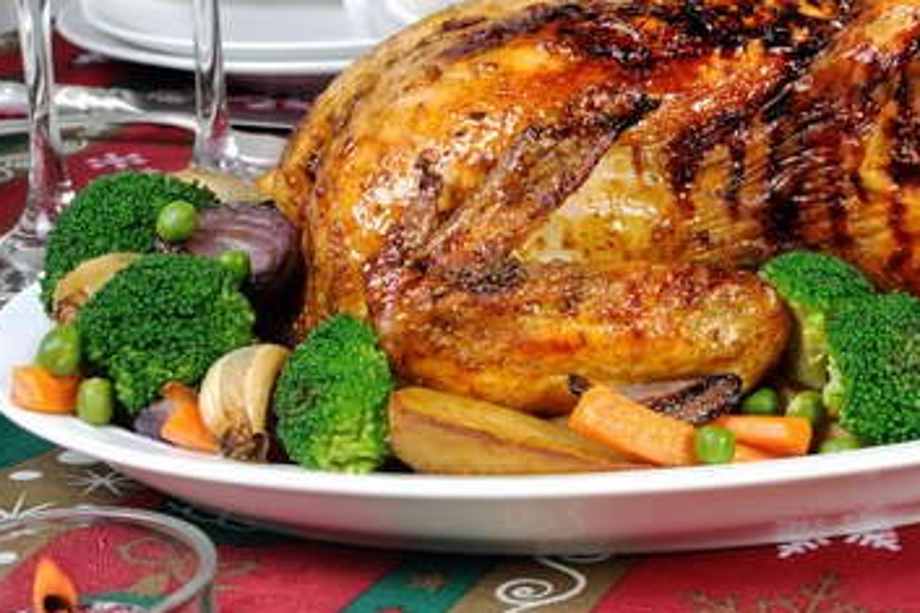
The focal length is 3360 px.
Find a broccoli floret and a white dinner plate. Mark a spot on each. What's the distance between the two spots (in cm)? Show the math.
Broccoli floret: pixel (162, 324), depth ~ 91.6 cm
White dinner plate: pixel (697, 494), depth ~ 84.8 cm
Offset in the image plane ~ 15.2 cm
Depth offset = 91.6 - 84.8 = 6.8 cm
Straight-line distance = sqrt(offset in the image plane**2 + depth offset**2) = sqrt(15.2**2 + 6.8**2) = 16.7 cm
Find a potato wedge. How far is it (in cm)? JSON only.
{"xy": [488, 439], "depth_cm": 86.5}
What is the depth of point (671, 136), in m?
0.951
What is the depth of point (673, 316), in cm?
91.3
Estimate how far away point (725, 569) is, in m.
0.870
